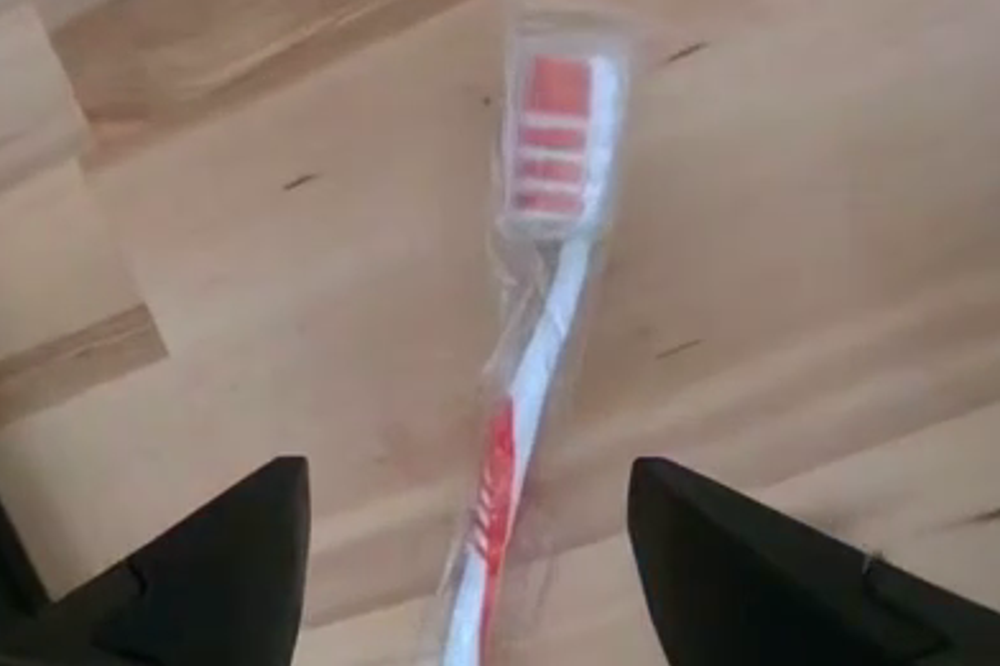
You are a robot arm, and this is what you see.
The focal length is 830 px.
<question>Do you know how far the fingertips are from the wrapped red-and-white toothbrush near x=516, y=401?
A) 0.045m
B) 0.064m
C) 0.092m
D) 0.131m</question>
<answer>B</answer>
